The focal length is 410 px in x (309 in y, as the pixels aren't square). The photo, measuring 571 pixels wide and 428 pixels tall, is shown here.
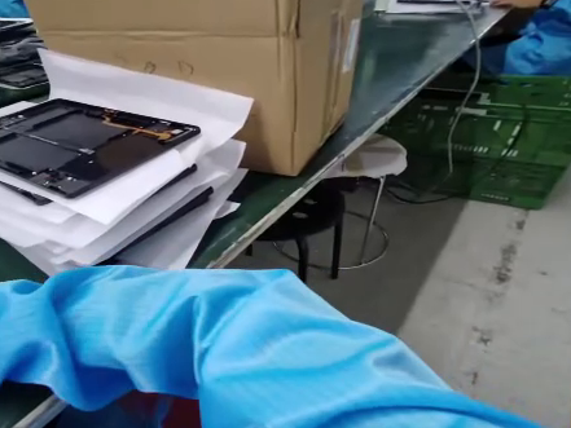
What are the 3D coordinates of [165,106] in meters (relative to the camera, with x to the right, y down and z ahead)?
(-0.126, -0.150, 0.414)

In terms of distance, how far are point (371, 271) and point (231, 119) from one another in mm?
1011

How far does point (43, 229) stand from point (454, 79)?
1.734m

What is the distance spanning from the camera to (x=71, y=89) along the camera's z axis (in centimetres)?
45.9

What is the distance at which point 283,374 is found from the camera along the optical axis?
0.583 ft

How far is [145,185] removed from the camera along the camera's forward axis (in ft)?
1.022

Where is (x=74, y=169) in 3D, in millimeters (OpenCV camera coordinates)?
(-178, -50, 322)

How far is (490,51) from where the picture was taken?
173.5 cm

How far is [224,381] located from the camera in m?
0.190

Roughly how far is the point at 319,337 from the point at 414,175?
150.5 cm

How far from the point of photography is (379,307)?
3.941 ft

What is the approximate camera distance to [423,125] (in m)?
1.490

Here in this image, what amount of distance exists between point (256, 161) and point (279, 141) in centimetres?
4.7

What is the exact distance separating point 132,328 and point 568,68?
197.6 cm

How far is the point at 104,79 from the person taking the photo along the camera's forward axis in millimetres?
436

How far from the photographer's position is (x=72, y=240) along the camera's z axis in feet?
0.926

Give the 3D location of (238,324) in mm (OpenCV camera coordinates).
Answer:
(-26, 78, 217)

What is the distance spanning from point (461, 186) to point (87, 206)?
153.7cm
